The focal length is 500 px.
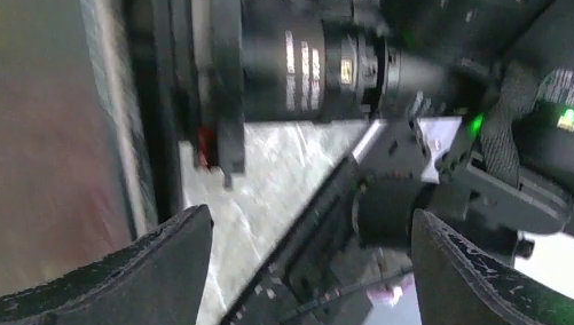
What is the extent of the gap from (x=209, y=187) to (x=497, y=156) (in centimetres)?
19.0

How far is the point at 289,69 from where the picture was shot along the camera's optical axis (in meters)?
0.189

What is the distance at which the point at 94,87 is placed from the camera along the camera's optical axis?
272 mm

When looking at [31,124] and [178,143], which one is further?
[31,124]

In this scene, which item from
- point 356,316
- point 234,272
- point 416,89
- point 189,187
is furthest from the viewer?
point 356,316

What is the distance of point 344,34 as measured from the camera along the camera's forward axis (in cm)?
19.3

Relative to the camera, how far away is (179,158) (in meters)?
0.180

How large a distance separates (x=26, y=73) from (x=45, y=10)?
33mm

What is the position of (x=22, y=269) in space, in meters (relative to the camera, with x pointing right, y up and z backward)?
(-0.130, -0.053, -0.256)

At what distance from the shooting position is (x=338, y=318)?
1.368 feet

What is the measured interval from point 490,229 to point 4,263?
0.881 ft

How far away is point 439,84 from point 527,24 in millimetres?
49

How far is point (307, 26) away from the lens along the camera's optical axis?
19.0 centimetres

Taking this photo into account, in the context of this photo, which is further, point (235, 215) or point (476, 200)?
point (235, 215)

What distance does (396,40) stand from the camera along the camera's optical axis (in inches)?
7.65

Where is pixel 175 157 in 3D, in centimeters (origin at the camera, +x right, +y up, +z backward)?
(-3.9, 0.2, -17.8)

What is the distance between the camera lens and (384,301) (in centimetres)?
46.0

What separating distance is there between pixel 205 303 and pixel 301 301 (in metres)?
0.085

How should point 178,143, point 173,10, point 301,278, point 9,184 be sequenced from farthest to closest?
point 301,278 → point 9,184 → point 178,143 → point 173,10

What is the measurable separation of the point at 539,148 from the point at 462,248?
103 mm

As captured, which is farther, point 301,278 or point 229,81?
point 301,278

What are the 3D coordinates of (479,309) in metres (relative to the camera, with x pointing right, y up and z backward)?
(0.032, -0.024, -0.079)

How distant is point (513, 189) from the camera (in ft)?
0.624
